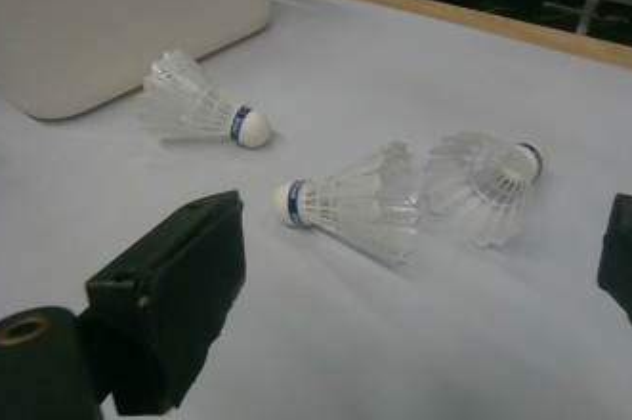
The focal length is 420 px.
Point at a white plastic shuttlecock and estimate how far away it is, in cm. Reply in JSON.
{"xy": [482, 168], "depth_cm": 25.8}
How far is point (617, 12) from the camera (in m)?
1.843
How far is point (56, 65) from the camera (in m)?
0.289
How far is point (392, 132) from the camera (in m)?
0.311
